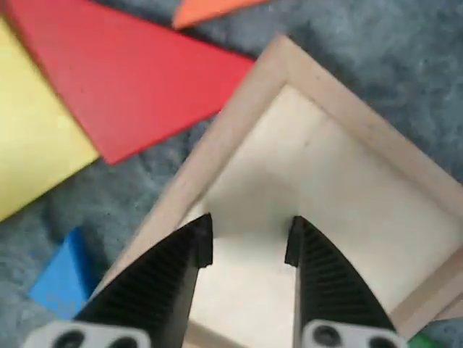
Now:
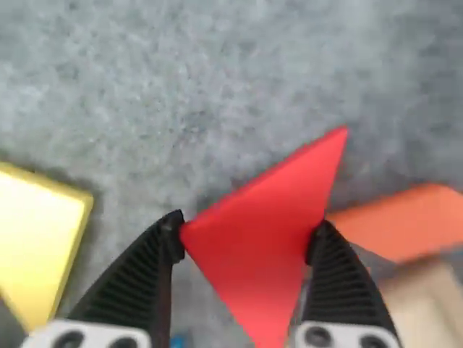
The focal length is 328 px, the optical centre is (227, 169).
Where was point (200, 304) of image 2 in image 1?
[100, 192]
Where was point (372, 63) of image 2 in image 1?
out of view
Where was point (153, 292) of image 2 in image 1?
on the gripper
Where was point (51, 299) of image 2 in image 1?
out of view
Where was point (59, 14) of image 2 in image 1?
out of view
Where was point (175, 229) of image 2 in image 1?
on the gripper
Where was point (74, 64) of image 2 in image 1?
out of view
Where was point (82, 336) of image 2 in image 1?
on the gripper
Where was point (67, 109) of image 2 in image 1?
out of view
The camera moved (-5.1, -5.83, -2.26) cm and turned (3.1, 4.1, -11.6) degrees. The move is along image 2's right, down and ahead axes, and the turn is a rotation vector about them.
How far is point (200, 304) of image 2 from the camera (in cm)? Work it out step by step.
Match in image 1: (100, 192)
Lens distortion: small
With the camera's turn undone = (100, 192) rotated by (-3.1, -4.1, 11.6) degrees = (68, 181)
Disparity in x = 68 - 200 = -132 px
Pixels from centre = 68 - 227 = -159 px
Depth = (focal length * move right - pixels from centre * move ahead) / disparity = (328 * (-5.1) - (-159) * (-2.26)) / (-132) = (-1672.8 - 359.34) / (-132) = -2032.14 / (-132) = 15.4 cm
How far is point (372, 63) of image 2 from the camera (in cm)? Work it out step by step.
Match in image 1: out of view, so can't triangulate
Depth ≈ 12.8 cm
